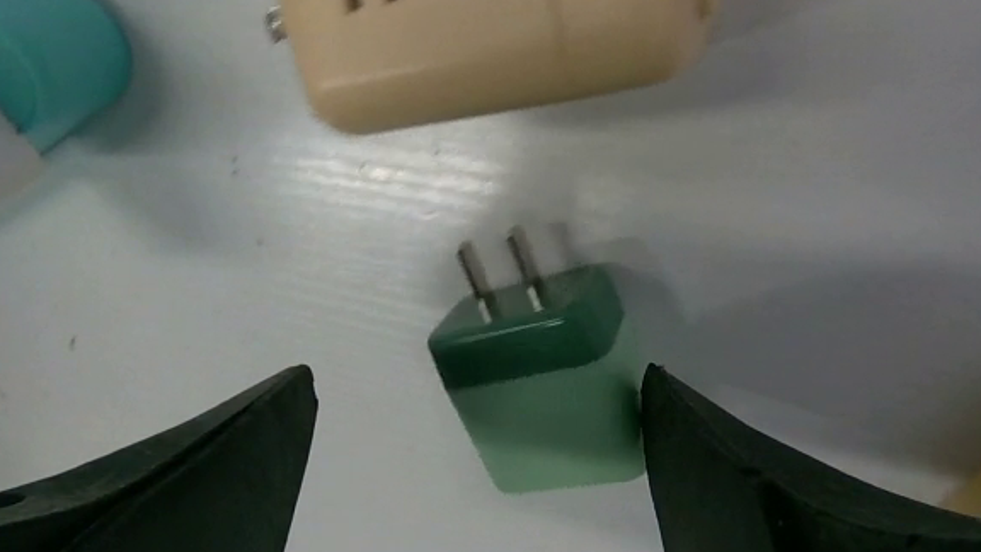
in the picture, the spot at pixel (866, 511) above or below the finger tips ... below
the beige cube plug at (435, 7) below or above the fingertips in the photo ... above
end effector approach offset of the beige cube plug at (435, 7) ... 0.6 centimeters
